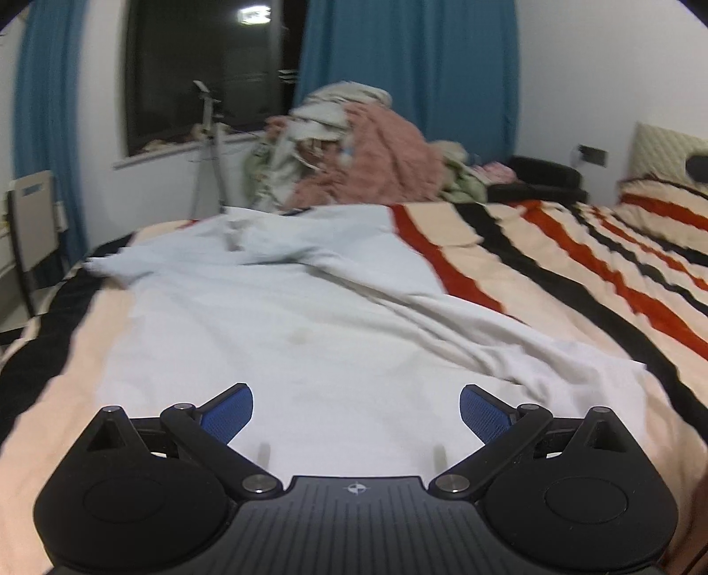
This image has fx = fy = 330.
<question>Find which of the striped bedspread seen at <575, 283> and the black seat seen at <544, 177> lies farther from the camera.</question>
<answer>the black seat</answer>
<question>Along the viewing direction, how far away is the white short-sleeved shirt seen at <283, 319>?</question>
<answer>37.3 cm</answer>
<question>Compared with the surface at <542, 204>, is the surface at <461, 105> closer to the camera? Answer yes or no.</question>
<answer>no</answer>
<question>How far from the camera would you say the surface at <618, 320> is?</question>
<answer>35.0 cm</answer>
<question>How far is it from the surface at <435, 417> over to the striped bedspread seen at <575, 283>?</question>
<answer>39.5 cm</answer>
<question>Which is nearest the camera out of the surface at <266, 440> and the surface at <263, 160>?</question>
<answer>the surface at <266, 440></answer>
